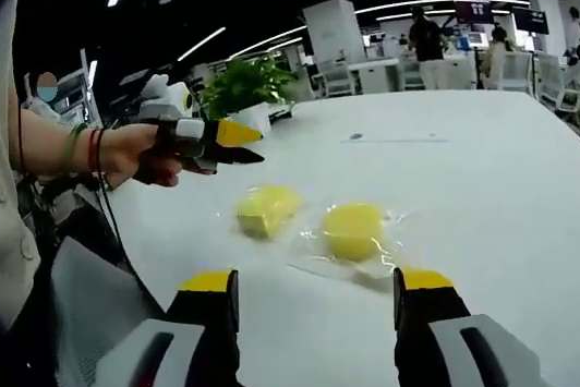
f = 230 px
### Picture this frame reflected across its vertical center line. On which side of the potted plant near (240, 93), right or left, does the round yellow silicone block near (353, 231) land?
left

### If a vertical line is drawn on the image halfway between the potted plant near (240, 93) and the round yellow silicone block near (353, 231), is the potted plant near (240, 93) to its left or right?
left

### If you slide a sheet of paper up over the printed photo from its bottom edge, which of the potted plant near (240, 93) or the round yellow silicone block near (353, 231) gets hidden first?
the round yellow silicone block

